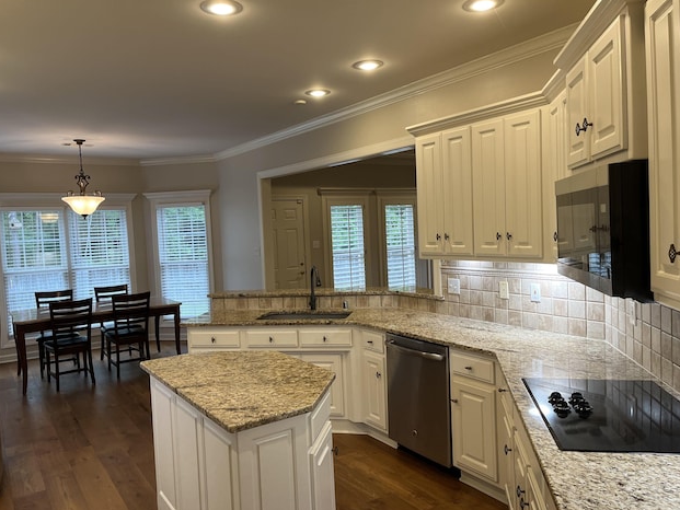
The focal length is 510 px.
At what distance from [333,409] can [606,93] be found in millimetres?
3001

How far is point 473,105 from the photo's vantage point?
3606 millimetres

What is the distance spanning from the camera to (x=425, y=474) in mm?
3324

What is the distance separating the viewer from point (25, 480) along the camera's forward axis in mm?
3421

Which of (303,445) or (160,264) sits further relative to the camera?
(160,264)

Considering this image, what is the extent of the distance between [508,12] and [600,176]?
140 centimetres

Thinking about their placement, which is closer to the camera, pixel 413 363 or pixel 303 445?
pixel 303 445

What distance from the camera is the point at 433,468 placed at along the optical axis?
11.1 ft

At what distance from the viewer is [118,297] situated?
5.79m

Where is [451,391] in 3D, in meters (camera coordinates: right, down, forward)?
(0.68, 0.82, 3.10)

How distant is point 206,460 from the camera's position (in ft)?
6.88

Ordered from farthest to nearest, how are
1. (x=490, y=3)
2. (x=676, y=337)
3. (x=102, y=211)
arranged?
(x=102, y=211), (x=490, y=3), (x=676, y=337)

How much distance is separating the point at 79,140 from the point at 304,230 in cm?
318

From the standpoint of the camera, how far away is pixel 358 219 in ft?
26.4

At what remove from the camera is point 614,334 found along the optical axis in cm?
275

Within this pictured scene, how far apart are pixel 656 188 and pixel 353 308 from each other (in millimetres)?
3137

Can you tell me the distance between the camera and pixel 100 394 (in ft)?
17.2

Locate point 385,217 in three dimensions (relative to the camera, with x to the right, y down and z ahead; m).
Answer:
(0.74, -0.61, 8.25)

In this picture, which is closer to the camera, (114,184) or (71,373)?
(71,373)

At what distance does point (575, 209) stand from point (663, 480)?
1057mm

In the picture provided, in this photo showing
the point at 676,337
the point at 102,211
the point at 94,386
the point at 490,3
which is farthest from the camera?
the point at 102,211

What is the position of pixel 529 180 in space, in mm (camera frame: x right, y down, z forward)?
(1069, -423, 2895)

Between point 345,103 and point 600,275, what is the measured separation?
3.24 metres
